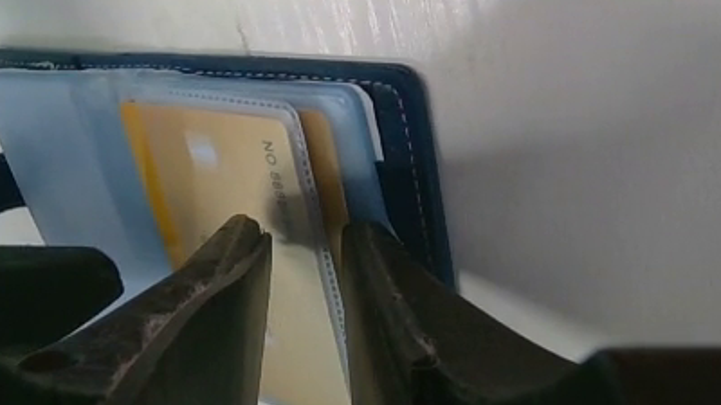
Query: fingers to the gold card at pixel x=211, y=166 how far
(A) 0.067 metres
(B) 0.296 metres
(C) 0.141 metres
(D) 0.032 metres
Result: D
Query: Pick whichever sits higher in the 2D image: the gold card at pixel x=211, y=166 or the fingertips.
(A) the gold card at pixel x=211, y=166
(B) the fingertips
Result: A
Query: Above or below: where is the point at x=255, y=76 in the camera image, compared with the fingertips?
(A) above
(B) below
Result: A
